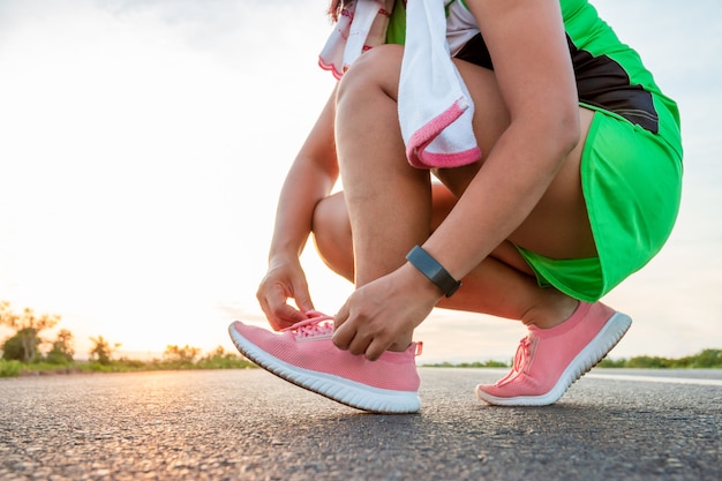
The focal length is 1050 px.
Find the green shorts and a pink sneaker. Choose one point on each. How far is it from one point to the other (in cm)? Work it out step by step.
Green shorts: at (618, 208), depth ≈ 136.3 cm
Pink sneaker: at (332, 366), depth ≈ 134.5 cm
Difference in the image plane ≈ 42.4 cm
Depth difference = 136.3 − 134.5 = 1.8 cm
Distance = √(difference in the image plane² + depth difference²) = √(42.4² + 1.8²) = 42.4 cm
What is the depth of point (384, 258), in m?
1.326
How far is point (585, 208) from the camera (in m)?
1.370
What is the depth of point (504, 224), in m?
1.242
